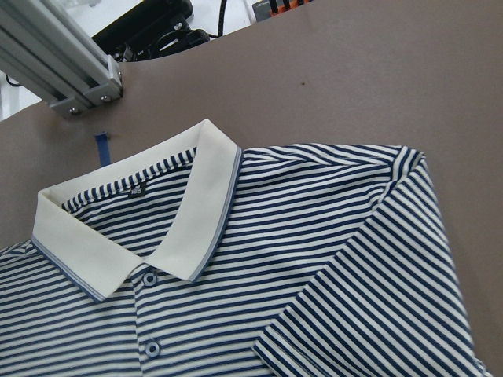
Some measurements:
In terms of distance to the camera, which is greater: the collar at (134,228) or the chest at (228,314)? collar
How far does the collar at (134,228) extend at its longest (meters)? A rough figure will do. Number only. 0.16
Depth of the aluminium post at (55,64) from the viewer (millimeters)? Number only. 286
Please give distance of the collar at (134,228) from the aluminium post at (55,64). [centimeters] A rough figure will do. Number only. 14
